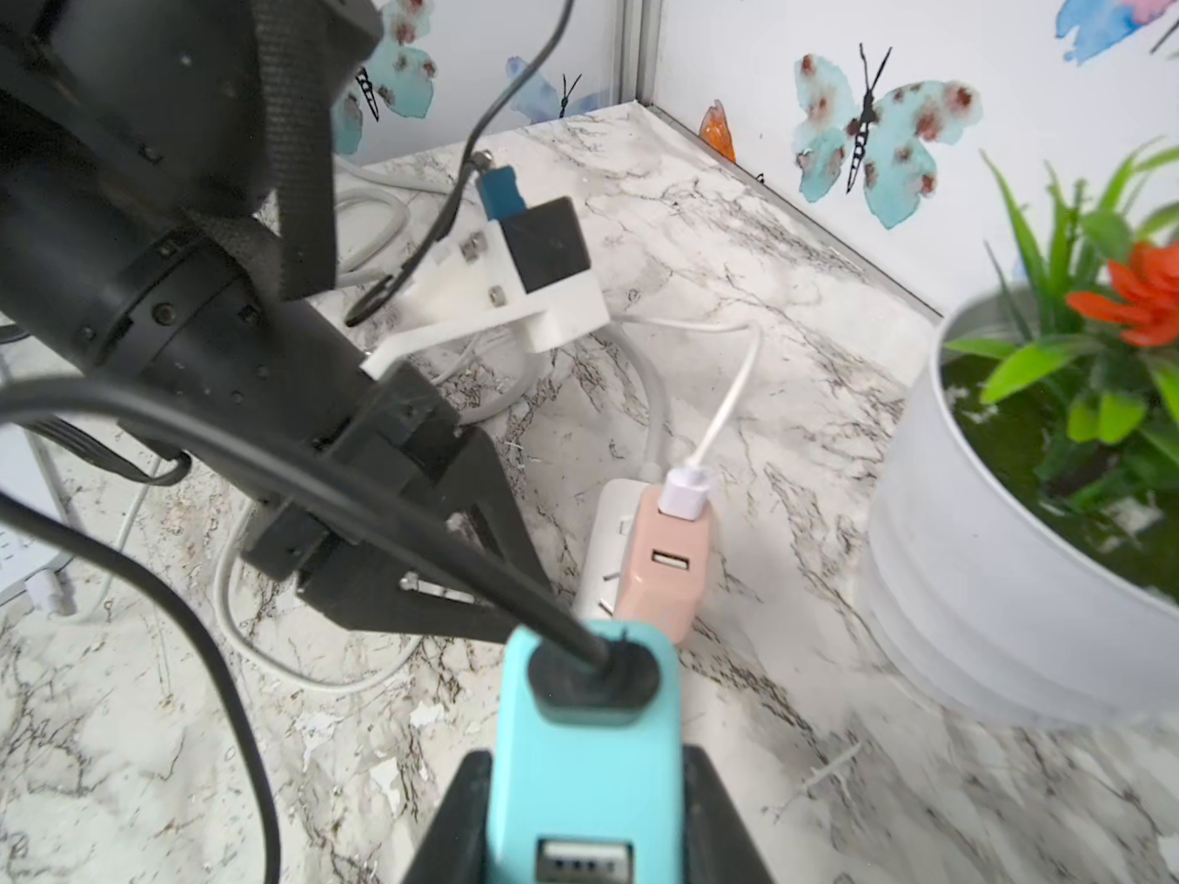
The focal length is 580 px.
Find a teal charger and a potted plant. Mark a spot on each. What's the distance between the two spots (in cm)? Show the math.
Teal charger: pixel (584, 865), depth ≈ 6.9 cm
Potted plant: pixel (1123, 532), depth ≈ 17.6 cm
Gap across the image ≈ 16.8 cm
Depth gap = 17.6 - 6.9 = 10.7 cm
Straight-line distance = sqrt(gap across the image^2 + depth gap^2) = sqrt(16.8^2 + 10.7^2) = 19.9 cm
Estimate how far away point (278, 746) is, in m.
0.223
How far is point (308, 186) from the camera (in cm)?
13.2
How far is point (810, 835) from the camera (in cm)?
20.5
